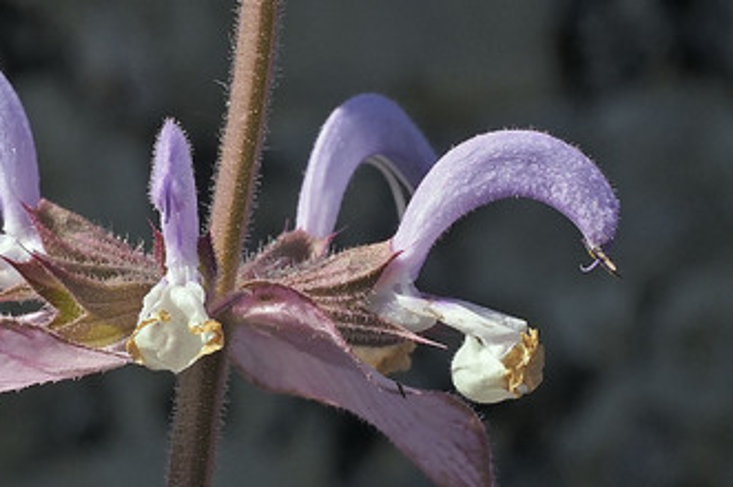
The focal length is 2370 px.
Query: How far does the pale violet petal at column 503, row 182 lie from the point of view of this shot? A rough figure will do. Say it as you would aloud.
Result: sixteen centimetres
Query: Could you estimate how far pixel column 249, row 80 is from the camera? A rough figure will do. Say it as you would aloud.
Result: fifteen centimetres
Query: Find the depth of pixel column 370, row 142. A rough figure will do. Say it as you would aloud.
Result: seventeen centimetres
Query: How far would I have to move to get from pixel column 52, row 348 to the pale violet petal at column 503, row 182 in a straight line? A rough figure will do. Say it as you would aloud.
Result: three centimetres
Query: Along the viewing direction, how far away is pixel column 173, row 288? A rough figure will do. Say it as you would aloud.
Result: fifteen centimetres
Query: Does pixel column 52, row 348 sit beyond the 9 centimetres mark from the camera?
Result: yes
